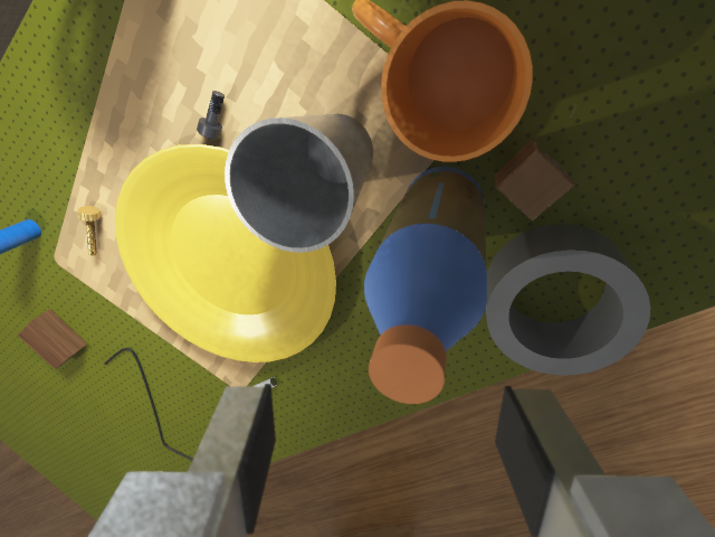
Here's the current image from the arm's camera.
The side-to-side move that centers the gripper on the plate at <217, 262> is 0.150 metres left.
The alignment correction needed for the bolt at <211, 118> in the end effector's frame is 0.128 metres left and 0.077 metres up.
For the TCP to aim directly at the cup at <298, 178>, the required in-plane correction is 0.055 metres left and 0.034 metres up.
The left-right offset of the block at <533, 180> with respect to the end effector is 0.108 metres right.
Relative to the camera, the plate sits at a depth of 0.417 metres.
